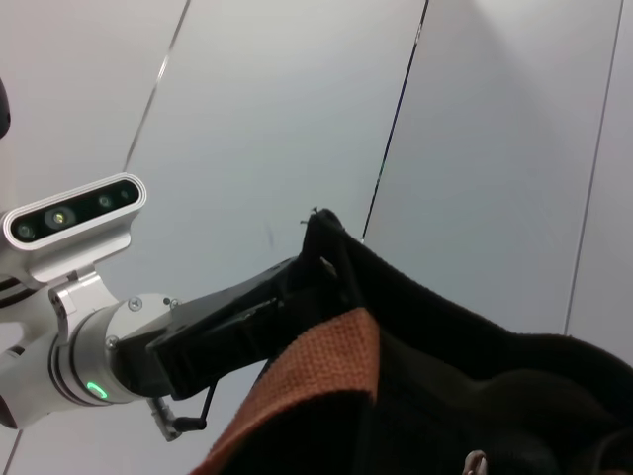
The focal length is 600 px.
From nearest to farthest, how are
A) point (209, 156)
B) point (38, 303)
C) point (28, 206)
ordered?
point (28, 206)
point (38, 303)
point (209, 156)

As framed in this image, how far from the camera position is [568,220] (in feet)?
2.302

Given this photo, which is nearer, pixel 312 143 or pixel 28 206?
pixel 28 206

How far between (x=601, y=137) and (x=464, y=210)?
196mm

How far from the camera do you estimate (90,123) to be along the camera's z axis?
75.6cm

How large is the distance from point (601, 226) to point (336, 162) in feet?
1.332

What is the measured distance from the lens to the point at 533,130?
2.555 feet

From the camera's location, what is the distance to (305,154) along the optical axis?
0.911 meters

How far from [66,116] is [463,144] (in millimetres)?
532

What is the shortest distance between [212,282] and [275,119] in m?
0.260

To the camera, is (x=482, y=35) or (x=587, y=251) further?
(x=482, y=35)

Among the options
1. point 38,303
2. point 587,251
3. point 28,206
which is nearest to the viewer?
point 28,206

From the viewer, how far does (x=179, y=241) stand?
80.3 centimetres

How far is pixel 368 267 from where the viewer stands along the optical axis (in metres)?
0.172

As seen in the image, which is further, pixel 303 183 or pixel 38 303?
pixel 303 183

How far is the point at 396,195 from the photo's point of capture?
939 mm

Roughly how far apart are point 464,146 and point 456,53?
16.9cm

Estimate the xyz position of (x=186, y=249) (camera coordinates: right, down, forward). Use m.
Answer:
(-0.184, 0.015, 0.807)

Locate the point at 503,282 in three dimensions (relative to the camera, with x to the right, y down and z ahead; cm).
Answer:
(22.4, 5.4, 74.3)

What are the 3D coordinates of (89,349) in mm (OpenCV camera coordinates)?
(-115, 55, 297)

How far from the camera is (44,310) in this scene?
1.221 ft

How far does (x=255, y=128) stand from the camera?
87.2 centimetres

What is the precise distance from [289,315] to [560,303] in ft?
1.819
